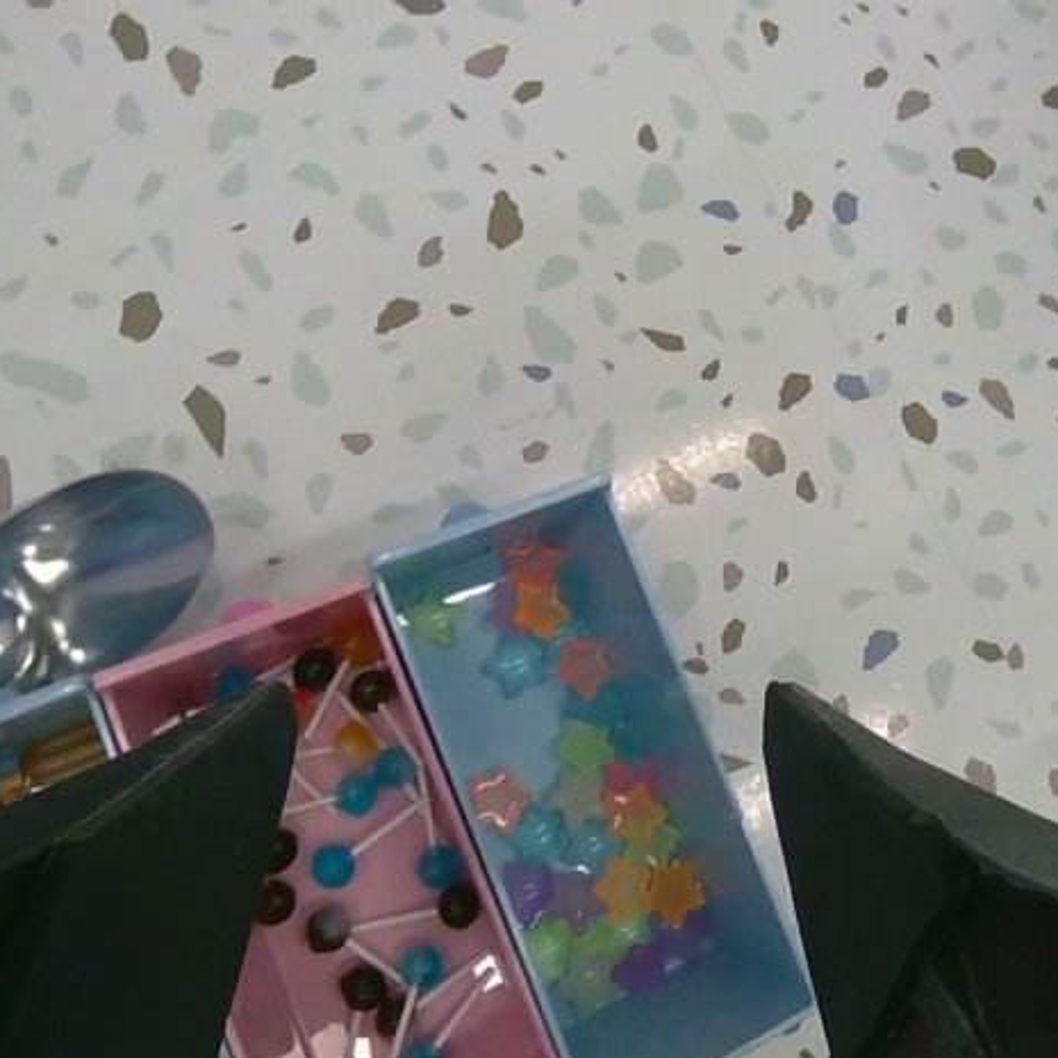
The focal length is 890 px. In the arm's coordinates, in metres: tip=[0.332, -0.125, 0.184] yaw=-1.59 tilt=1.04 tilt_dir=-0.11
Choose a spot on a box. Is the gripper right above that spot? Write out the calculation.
Box: pixel (601, 817)
Where the gripper would land: (474, 715)
Error right in the picture ≈ 0.045 m
Error up in the picture ≈ -0.036 m
Picture right, in the arm's axes = (cos(yaw), sin(yaw)) = (cos(-1.59), sin(-1.59)) = (-0.019, -1.000)
Picture up, in the arm's axes = (-sin(yaw), cos(yaw)) = (1.000, -0.019)
Move = error right × picture right + error up × picture up = 0.045 × (-0.019, -1.000) + (-0.036) × (1.000, -0.019) = (-0.037, -0.044) m
Target = tip + move = (0.332, -0.125) + (-0.037, -0.044) = (0.295, -0.169) m
Distance to move = √((-0.037)² + (-0.044)²) = 0.057 m
Lined up (within 0.02 m)? 0.057 ≥ 0.02, so no
